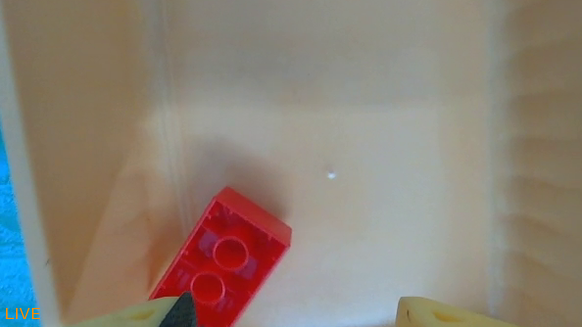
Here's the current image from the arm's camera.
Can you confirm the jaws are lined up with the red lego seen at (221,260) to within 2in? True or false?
True.
